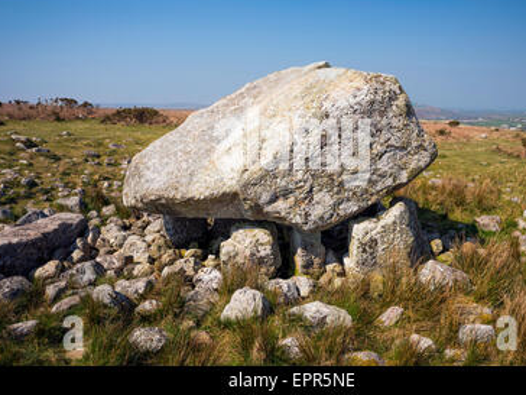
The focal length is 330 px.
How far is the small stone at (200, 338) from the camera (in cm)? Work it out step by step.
Edge pixels: (192, 339), (211, 339)
True span ≈ 24.9 cm
Span in the image = 211 − 192 = 19 px
Depth = focal length × true span ÷ span in the image = 330 × 24.9 ÷ 19 = 432.5 cm
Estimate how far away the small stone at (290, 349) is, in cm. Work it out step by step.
Edge pixels: (279, 346), (301, 346)
True span ≈ 26.8 cm
Span in the image = 301 − 279 = 22 px
Depth = focal length × true span ÷ span in the image = 330 × 26.8 ÷ 22 = 402.0 cm
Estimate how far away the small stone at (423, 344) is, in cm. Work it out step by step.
Edge pixels: (409, 339), (435, 348)
True span ≈ 34.1 cm
Span in the image = √((435 − 409)² + (348 − 339)²) = 28 px
Depth = focal length × true span ÷ span in the image = 330 × 34.1 ÷ 28 = 401.9 cm
